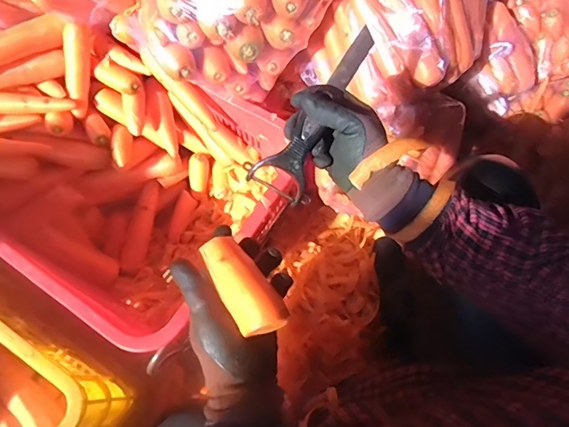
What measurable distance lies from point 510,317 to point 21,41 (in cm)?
79.7

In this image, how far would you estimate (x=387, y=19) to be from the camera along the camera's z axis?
0.589 m

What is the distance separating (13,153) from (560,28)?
3.706 feet

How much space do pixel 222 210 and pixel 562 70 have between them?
0.808 meters

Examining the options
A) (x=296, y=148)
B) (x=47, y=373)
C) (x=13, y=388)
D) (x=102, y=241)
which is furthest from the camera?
(x=102, y=241)

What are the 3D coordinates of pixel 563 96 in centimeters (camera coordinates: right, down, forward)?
(55.8, -23.5, 80.3)

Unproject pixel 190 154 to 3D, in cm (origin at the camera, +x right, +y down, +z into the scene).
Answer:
(-19.6, -12.4, 89.0)

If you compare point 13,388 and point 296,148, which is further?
point 13,388

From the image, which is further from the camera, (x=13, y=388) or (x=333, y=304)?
(x=333, y=304)

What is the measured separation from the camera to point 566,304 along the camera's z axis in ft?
1.124

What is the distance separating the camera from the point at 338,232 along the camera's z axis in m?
0.921

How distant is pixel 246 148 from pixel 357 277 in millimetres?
335

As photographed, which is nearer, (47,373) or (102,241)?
(47,373)

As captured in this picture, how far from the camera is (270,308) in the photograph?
375 millimetres

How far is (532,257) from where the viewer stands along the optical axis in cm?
37.1

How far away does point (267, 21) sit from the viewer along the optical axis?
620mm

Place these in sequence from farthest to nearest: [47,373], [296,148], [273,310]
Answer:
[47,373] > [296,148] > [273,310]

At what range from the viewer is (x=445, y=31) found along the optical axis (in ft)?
2.036

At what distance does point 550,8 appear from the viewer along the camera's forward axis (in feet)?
2.972

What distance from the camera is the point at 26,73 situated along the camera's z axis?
2.433 ft

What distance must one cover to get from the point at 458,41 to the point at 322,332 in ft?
1.809

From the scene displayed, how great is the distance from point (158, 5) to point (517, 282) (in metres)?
0.588

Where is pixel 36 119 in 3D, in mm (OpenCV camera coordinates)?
(-427, -162, 747)
